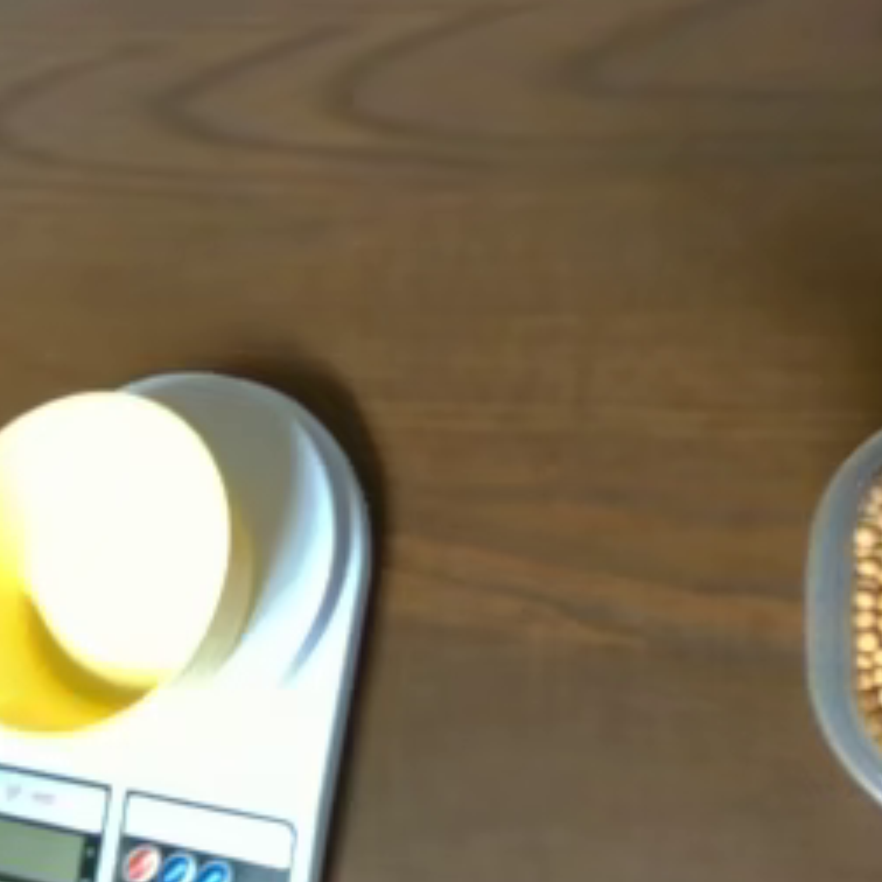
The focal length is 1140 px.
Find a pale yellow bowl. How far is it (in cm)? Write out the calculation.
Position in the image: (85, 568)
Edges: (8, 426), (139, 697)
Apparent size = sqrt((139 - 8)^2 + (697 - 426)^2) = 301 px
Actual size: about 10.8 cm
Depth = focal length * actual size / apparent size = 1140 * 10.8 / 301 = 40.9 cm
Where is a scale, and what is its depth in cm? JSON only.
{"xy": [131, 831], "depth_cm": 40.5}
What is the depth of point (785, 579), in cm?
38.2
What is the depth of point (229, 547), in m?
0.37
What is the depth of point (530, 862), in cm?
37.5
